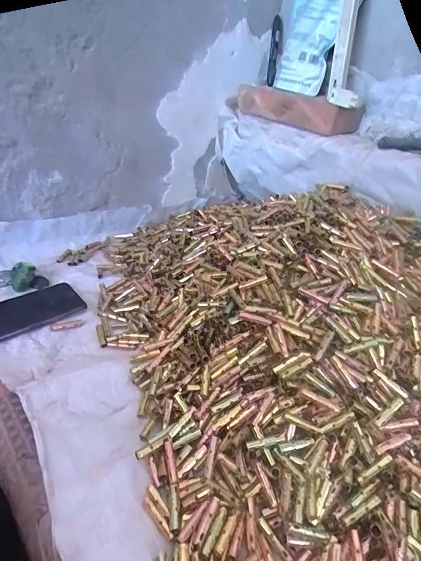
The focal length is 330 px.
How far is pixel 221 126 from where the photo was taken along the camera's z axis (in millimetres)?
761

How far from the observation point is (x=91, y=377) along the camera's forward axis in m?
0.40

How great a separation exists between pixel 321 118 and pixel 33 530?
0.70 m

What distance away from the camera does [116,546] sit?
269 mm

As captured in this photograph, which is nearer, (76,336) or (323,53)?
(76,336)

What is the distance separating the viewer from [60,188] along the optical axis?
0.58 meters

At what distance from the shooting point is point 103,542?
269 mm

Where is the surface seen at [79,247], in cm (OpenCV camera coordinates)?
(-25.5, -6.4, 64.3)

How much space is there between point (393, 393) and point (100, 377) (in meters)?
0.33

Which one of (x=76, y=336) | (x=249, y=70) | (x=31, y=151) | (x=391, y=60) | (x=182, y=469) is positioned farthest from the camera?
(x=249, y=70)

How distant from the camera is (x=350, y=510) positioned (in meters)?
0.31

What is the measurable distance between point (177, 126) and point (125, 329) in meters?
0.47

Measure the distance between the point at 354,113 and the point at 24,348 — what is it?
0.68 metres

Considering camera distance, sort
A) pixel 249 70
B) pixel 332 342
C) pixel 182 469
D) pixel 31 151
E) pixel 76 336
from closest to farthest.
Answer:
pixel 182 469 < pixel 332 342 < pixel 76 336 < pixel 31 151 < pixel 249 70

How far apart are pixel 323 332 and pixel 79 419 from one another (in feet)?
0.95

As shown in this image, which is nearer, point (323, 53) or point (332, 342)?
point (332, 342)

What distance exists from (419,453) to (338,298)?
175 mm

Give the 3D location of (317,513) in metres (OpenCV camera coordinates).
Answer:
(0.097, 0.211, 0.301)

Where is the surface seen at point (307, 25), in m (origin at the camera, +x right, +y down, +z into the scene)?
(0.191, -0.503, 0.655)

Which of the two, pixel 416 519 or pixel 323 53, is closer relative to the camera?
pixel 416 519

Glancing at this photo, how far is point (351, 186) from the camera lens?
585mm

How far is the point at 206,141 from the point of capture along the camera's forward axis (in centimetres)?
77.1

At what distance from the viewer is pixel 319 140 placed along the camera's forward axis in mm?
625
